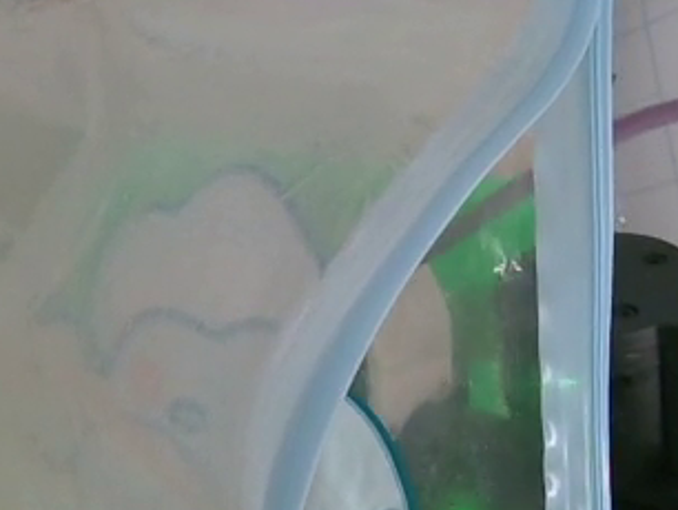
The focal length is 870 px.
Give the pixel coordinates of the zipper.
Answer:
[375,287]

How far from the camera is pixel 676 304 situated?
0.23 m

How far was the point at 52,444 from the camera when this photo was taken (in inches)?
11.15

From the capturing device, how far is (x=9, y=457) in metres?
0.28

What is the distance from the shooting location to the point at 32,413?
0.941 feet

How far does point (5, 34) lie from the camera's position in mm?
401

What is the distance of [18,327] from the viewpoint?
29.9 centimetres
